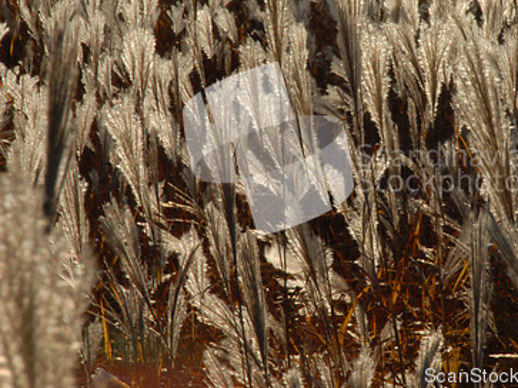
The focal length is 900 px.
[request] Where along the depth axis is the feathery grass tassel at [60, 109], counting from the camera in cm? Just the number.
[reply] 102.1
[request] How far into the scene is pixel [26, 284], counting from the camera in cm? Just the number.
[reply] 89.9
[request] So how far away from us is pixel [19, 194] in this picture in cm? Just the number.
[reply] 91.2
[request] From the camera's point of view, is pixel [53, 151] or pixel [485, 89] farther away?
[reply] pixel [485, 89]
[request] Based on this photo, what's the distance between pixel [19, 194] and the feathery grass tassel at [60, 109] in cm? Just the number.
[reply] 14.3
